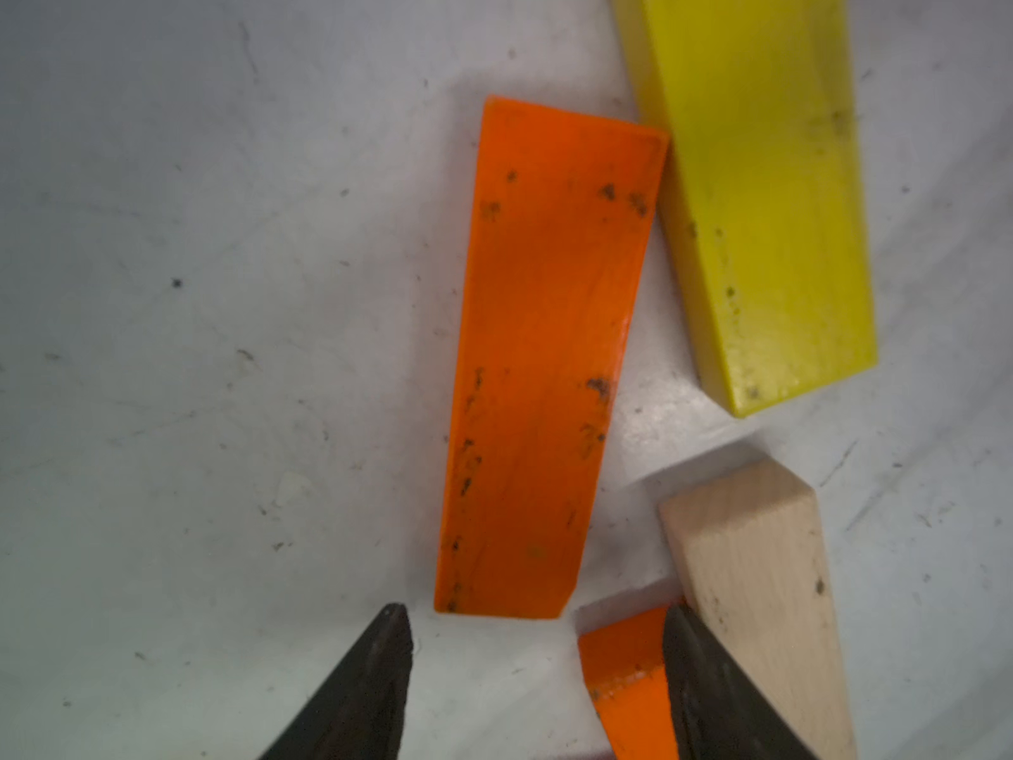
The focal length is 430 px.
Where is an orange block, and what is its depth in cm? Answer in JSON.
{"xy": [543, 368], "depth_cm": 7.6}
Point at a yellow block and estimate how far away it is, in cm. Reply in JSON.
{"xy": [759, 197], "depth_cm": 6.9}
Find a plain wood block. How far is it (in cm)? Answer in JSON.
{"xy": [759, 579], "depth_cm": 9.1}
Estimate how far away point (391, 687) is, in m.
0.08
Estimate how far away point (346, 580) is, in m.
0.10
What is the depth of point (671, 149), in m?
0.07
